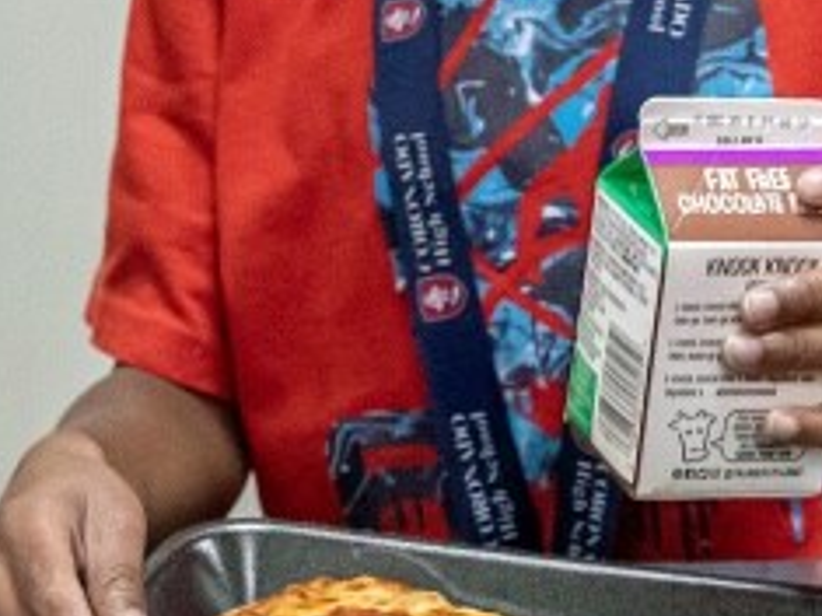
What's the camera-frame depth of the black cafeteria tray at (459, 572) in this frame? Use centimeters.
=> About 109.9 cm.
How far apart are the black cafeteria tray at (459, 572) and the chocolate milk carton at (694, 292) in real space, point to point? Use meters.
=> It comes to 0.141 m.
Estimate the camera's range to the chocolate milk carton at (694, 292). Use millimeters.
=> It's 997 mm away.
